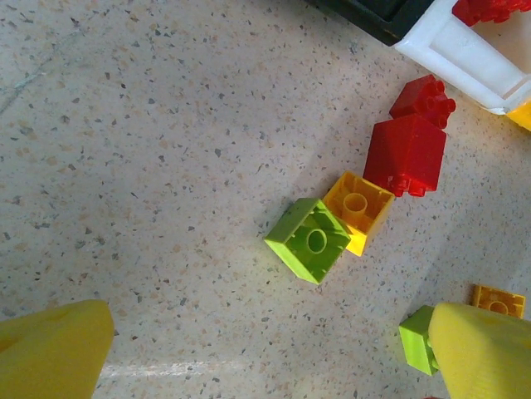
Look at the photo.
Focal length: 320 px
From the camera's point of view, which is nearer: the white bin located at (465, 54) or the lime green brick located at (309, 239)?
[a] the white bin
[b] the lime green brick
[b]
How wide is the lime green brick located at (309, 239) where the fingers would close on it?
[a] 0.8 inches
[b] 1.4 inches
[b]
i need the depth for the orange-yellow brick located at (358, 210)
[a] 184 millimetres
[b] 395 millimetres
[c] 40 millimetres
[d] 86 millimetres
[a]
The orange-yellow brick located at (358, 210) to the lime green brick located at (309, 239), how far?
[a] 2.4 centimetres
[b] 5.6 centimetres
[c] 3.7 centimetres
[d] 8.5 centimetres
[c]
